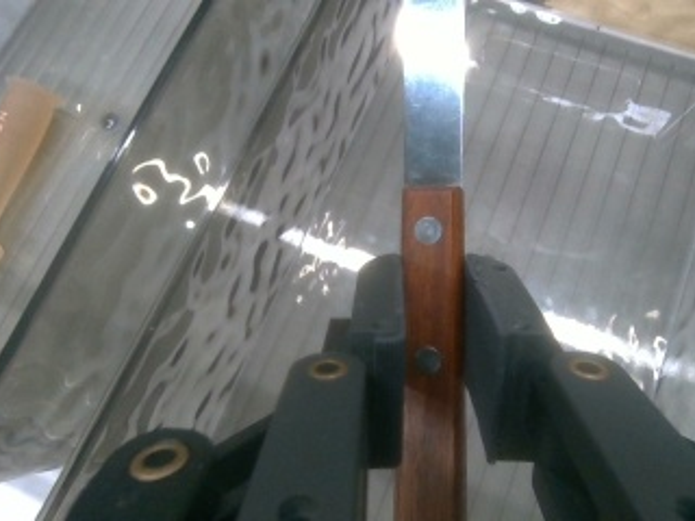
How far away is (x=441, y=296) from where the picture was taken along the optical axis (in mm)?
85

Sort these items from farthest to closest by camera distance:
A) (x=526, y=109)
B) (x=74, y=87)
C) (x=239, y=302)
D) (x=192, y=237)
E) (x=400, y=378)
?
1. (x=74, y=87)
2. (x=526, y=109)
3. (x=239, y=302)
4. (x=192, y=237)
5. (x=400, y=378)

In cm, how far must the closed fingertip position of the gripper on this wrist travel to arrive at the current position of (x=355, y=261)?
8.7

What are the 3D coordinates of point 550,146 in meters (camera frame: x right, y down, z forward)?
(0.088, -0.049, 0.196)

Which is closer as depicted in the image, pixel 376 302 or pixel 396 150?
pixel 376 302

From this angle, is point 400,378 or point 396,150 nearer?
point 400,378

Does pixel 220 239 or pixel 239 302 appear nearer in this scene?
pixel 220 239

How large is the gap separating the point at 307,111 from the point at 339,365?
0.110 meters

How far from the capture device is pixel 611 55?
20.4 centimetres

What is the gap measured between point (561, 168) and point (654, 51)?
75mm

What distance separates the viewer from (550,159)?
195mm

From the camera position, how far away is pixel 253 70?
18.0 centimetres

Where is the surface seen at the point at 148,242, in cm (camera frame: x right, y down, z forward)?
(-6.4, -0.6, 16.0)

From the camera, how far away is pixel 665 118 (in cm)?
19.3

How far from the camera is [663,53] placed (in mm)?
200

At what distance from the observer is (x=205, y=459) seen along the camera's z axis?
0.059m

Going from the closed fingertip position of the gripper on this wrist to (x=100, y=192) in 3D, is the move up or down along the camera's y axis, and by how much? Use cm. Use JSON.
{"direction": "up", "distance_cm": 2.5}

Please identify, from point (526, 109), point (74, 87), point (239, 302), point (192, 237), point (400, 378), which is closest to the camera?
point (400, 378)

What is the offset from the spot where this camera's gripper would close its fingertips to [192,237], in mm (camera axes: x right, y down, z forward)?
(-59, -12, 15)

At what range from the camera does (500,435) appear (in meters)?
0.072

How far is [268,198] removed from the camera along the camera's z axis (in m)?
0.155

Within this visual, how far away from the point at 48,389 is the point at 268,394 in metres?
0.073

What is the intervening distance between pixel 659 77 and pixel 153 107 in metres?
0.207

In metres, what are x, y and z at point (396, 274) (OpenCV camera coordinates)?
(0.009, 0.003, 0.089)

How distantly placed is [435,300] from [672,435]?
0.042m

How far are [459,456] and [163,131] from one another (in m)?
0.123

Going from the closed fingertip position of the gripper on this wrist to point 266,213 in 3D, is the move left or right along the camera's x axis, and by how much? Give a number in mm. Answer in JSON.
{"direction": "left", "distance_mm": 45}
